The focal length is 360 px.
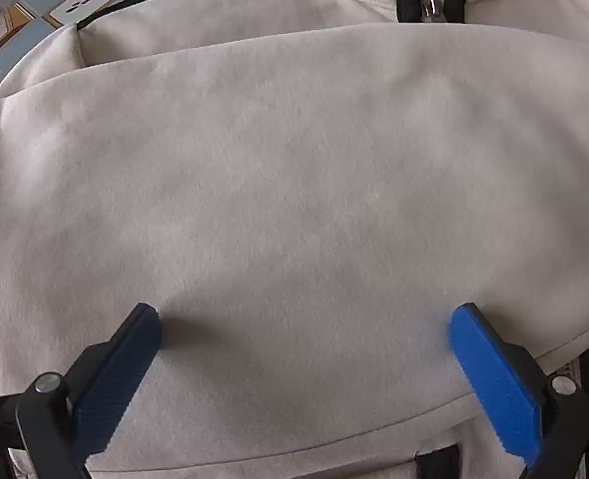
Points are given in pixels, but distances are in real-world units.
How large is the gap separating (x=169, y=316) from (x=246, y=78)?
0.093 meters

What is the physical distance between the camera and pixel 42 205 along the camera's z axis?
0.115m

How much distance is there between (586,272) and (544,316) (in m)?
0.028

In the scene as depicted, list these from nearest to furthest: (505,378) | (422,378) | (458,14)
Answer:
(505,378), (422,378), (458,14)

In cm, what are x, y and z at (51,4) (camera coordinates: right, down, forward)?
(-20.2, -18.7, 19.3)

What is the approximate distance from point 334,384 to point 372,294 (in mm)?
29

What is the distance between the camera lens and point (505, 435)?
2.58 inches

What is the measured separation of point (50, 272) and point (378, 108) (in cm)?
13.6

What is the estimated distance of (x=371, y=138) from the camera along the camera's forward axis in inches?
4.83

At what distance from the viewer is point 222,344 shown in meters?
0.099

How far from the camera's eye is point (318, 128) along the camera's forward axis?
12.3 centimetres

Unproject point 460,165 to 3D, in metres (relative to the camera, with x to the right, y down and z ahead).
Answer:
(0.062, -0.027, 0.120)

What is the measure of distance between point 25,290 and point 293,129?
11.6cm

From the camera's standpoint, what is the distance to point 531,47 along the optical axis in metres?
0.124

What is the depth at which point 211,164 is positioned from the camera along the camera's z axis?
11.8 centimetres

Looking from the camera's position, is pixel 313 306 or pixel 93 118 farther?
pixel 93 118

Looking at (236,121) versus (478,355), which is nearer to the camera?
(478,355)

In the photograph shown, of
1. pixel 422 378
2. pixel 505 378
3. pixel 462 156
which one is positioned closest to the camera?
pixel 505 378

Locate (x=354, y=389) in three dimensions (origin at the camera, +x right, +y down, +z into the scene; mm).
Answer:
(17, 44, 96)

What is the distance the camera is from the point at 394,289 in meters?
0.107

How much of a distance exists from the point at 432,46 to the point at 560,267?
4.15 inches

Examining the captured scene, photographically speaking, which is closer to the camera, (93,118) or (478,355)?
(478,355)

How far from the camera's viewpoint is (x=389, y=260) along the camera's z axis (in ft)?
0.360
